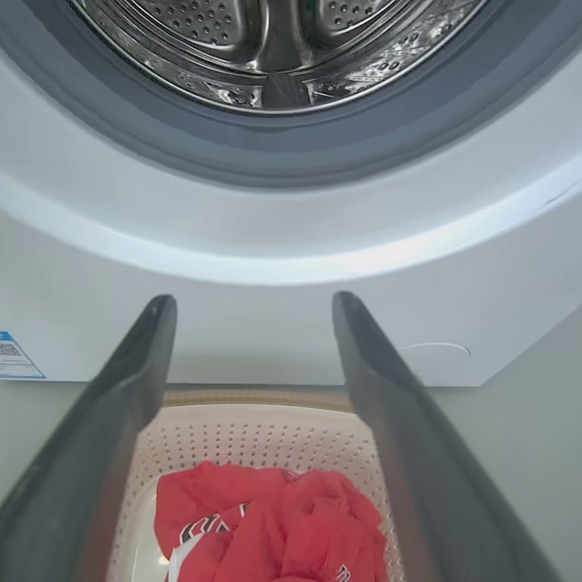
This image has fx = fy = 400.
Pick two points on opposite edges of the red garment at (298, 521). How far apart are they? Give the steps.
Real size ~ 20.8 cm
Endpoints: (155, 521), (380, 521)
Size in the image = 380 - 155 = 225 px
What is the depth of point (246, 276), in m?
0.327
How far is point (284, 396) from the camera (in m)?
0.347
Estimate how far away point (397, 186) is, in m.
0.278
